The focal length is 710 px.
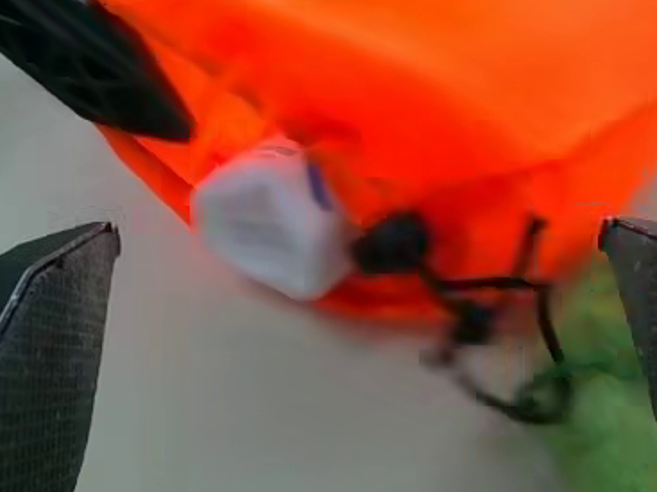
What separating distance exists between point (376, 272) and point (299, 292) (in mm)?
21

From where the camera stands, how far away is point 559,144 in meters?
0.158

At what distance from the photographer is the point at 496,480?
0.156 metres

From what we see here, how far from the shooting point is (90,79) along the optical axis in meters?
0.173

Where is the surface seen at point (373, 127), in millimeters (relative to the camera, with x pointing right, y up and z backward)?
(10, 27, -159)

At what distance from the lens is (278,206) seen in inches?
6.43

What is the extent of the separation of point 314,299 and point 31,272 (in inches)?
4.86

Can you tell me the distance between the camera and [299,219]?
0.533 ft

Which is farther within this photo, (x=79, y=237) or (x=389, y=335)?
(x=389, y=335)

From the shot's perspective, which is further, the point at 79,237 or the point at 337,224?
the point at 337,224

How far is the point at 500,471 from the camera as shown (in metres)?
0.157

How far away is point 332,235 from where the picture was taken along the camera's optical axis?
0.538 feet

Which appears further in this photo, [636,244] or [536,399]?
[536,399]

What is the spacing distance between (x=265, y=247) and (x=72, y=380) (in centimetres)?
9.5

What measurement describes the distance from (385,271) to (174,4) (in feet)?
0.268

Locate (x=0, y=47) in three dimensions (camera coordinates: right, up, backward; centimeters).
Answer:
(-8.4, 5.1, -17.5)

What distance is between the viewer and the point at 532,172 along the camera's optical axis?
6.05 inches

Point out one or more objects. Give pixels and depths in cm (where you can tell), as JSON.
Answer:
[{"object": "black cord", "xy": [482, 313]}, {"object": "white tube", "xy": [267, 215], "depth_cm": 16.7}]
